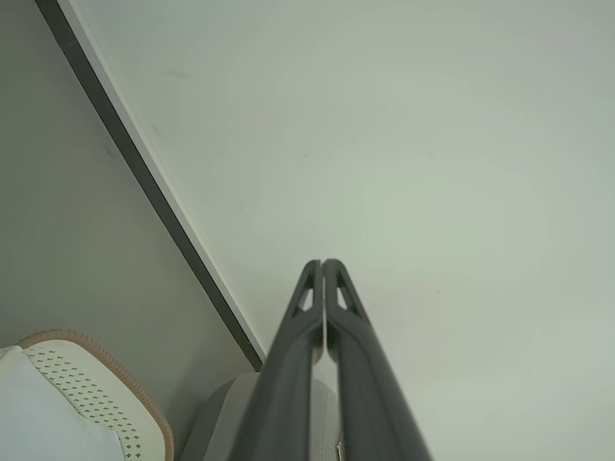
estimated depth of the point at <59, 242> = 51.0 cm
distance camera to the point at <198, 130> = 62.8 cm
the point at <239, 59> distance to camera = 55.5 cm
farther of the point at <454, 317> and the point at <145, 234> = the point at <454, 317>
